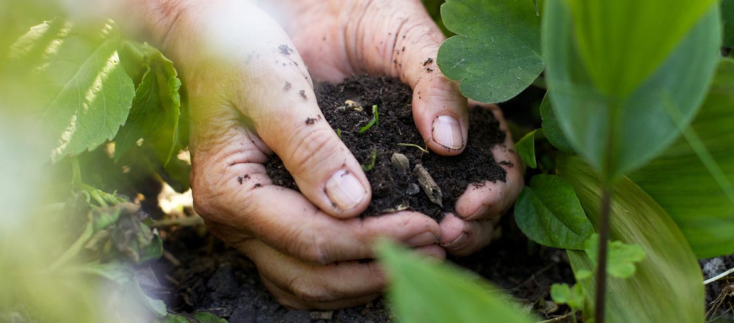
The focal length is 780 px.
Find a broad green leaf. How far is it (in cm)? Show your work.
Position in the image: (76, 82)
Endpoints: (59, 19), (93, 148)
Size in pixels = sqrt((93 - 59)**2 + (148 - 19)**2) = 133 px
Physical size ~ 5.5 cm
Depth = focal length * physical size / size in pixels = 780 * 5.5 / 133 = 32.3 cm
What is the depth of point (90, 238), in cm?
27.2
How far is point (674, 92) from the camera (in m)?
0.223
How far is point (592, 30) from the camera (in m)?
0.218
